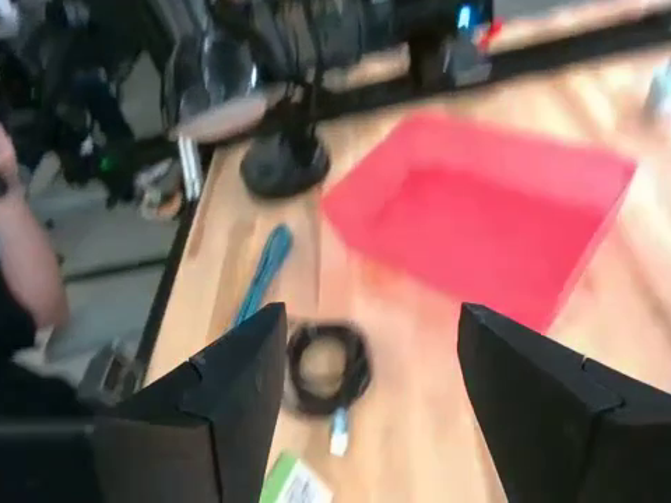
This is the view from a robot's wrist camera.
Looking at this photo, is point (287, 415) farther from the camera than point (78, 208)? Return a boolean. False
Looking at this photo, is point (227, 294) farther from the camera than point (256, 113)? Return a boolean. True
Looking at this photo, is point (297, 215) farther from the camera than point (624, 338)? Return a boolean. True
